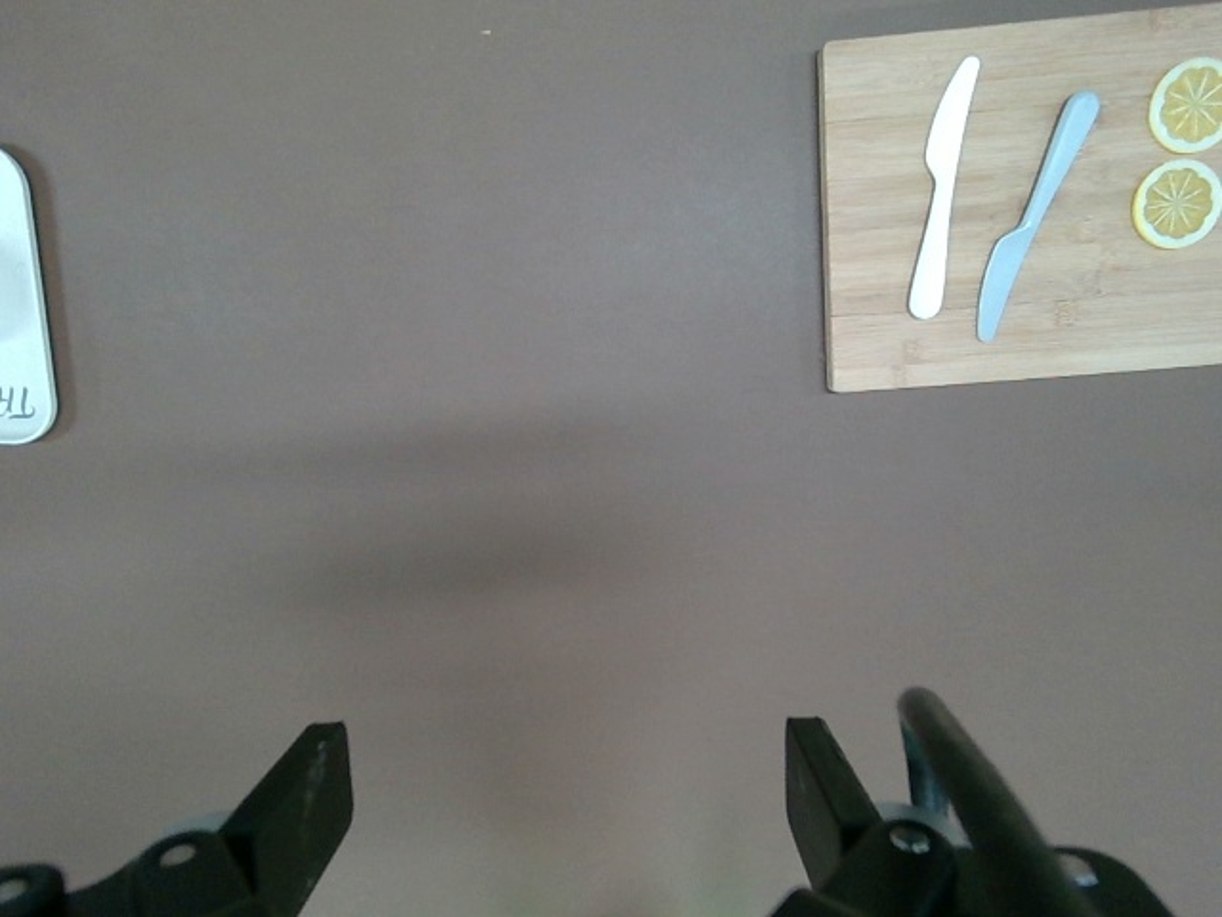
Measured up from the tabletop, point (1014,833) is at 463 millimeters.
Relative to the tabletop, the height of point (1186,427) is 0 millimeters.
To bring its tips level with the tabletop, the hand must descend 404 millimeters.
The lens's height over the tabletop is 553 millimeters.
